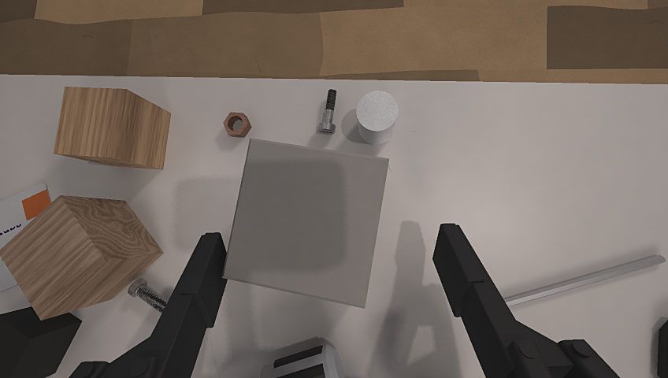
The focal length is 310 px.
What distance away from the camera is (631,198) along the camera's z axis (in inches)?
6.14

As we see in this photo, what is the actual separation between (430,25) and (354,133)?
0.075 meters

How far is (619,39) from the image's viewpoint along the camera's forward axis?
165 mm

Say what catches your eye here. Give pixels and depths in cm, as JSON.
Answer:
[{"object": "nut", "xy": [231, 122], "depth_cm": 18.3}, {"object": "bolt", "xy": [328, 114], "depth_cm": 17.2}, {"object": "block", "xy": [79, 253], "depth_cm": 14.4}, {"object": "cube", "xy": [306, 221], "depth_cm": 11.8}, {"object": "cap", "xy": [376, 116], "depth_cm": 14.9}, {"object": "hex key", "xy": [585, 280], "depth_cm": 15.2}]

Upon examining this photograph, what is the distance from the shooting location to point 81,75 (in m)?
0.202

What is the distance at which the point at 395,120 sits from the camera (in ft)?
0.484

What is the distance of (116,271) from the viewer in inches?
6.21

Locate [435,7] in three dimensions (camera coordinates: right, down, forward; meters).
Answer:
(0.058, -0.104, 0.179)

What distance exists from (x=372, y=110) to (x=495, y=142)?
7.1 cm

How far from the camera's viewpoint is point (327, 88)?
18.1 cm

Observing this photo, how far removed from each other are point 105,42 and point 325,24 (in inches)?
5.71

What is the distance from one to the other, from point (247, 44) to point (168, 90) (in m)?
0.057

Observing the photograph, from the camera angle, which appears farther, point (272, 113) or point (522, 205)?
point (272, 113)

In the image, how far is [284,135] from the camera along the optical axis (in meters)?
0.182

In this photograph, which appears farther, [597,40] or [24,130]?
[24,130]

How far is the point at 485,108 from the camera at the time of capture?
0.169 metres

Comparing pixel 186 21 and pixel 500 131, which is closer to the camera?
pixel 500 131

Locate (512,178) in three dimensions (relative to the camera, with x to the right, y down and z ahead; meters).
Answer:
(0.094, -0.006, 0.164)
